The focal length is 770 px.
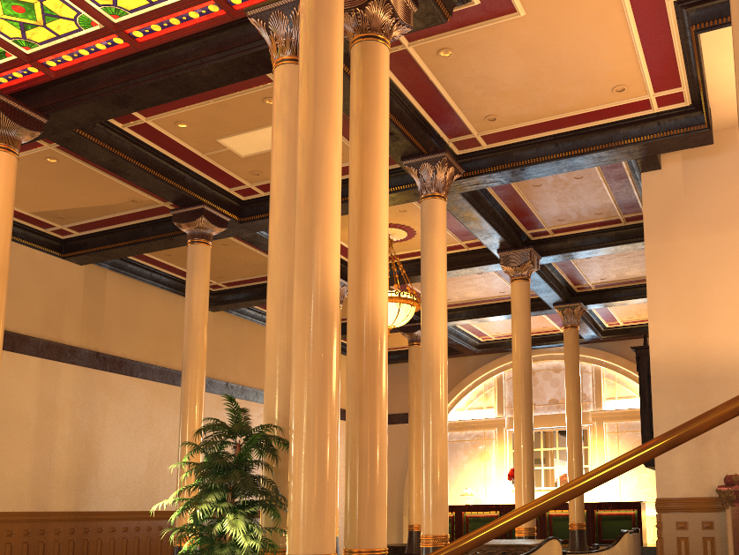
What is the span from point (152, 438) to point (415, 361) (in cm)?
652

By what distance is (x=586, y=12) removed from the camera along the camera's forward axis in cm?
817

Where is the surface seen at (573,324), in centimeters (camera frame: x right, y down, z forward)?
(470, 106, 1733)

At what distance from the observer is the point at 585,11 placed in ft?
26.7

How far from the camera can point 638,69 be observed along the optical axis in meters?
9.09

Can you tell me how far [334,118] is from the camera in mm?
6196

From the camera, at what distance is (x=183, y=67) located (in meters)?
8.81

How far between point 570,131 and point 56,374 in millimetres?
9730

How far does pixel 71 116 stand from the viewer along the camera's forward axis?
9.76 m

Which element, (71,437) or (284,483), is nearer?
(284,483)

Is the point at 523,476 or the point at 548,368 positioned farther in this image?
the point at 548,368

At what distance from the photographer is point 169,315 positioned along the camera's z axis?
1697 centimetres

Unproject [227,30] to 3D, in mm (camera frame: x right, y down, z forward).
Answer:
(-1462, -2490, 8507)

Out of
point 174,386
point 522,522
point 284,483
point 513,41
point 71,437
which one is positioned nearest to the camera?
point 522,522

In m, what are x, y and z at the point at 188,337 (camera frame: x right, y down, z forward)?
(-2.70, 0.92, 11.78)

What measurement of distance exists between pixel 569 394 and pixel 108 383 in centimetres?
975

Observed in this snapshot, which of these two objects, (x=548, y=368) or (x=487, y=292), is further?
(x=548, y=368)

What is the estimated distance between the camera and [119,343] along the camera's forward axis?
15.6m

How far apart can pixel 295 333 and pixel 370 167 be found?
1.83 meters

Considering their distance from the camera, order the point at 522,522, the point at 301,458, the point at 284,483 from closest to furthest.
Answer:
1. the point at 522,522
2. the point at 301,458
3. the point at 284,483

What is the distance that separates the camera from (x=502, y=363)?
22.5 metres

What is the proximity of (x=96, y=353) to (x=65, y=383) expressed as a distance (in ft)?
3.02

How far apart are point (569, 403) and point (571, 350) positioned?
1219 millimetres
